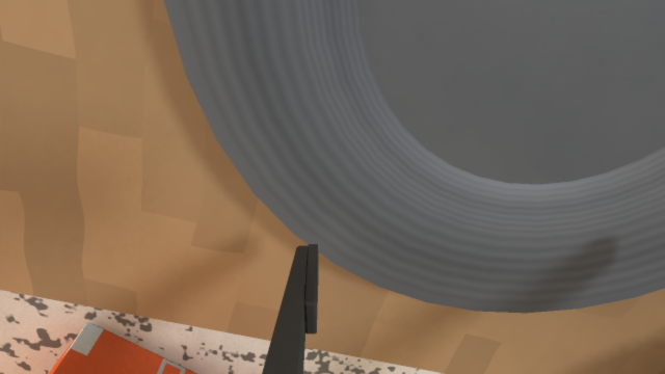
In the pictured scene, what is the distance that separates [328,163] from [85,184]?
0.233ft

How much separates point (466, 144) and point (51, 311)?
0.493 feet

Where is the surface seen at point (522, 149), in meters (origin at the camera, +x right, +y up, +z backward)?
(0.049, 0.010, -0.101)

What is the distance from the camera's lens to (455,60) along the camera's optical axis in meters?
0.090

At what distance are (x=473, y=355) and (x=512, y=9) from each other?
12.0 centimetres

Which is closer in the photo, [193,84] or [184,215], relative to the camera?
[193,84]

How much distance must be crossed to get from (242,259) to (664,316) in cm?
14.7

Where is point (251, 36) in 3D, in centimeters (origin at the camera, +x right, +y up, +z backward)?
(-1.6, 3.1, -8.0)

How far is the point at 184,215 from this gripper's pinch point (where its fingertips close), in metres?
0.087

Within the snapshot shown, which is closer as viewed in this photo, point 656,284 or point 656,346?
point 656,284

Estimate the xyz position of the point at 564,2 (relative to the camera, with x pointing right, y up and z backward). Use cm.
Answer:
(5.0, 4.0, -8.5)

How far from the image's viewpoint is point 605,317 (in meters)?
0.138

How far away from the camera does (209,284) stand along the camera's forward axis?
0.130m

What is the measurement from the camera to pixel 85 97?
0.324 ft

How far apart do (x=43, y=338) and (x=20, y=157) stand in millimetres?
79

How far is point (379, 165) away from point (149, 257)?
0.079 m

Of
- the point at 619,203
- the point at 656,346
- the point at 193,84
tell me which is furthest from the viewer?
the point at 656,346

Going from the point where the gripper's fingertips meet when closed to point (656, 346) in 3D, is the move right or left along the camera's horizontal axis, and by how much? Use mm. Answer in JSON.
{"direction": "right", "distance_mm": 80}

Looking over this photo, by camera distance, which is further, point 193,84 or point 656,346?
point 656,346

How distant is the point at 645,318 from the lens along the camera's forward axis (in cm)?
13.8

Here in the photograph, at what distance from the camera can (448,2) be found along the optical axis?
0.084 metres

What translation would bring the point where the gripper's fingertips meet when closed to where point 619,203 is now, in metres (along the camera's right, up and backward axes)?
(0.038, 0.012, -0.012)

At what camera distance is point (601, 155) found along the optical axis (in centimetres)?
10.2

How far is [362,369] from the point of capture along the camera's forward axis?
6.13 inches

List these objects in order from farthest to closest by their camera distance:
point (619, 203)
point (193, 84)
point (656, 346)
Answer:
point (656, 346)
point (619, 203)
point (193, 84)

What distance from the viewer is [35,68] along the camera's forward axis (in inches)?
3.75
